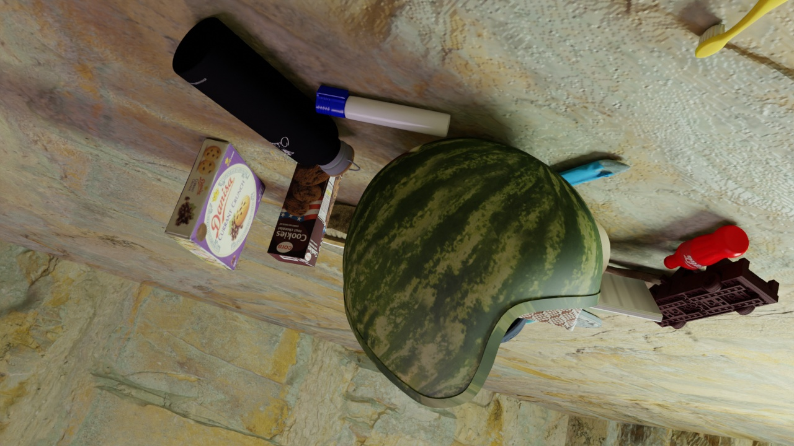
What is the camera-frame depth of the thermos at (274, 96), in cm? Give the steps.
Edge pixels: (184, 35), (342, 172)
Real span across the view ≈ 21.5 cm
Apparent span = √((342 - 184)² + (172 - 35)²) = 209 px
Focal length ≈ 570 px
Depth = focal length · real span / apparent span = 570 · 21.5 / 209 = 58.6 cm
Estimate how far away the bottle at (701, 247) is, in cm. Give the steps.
Edge pixels: (663, 262), (747, 236)
Real span across the view ≈ 10.4 cm
Apparent span = √((747 - 663)² + (262 - 236)²) = 88 px
Depth = focal length · real span / apparent span = 570 · 10.4 / 88 = 67.4 cm
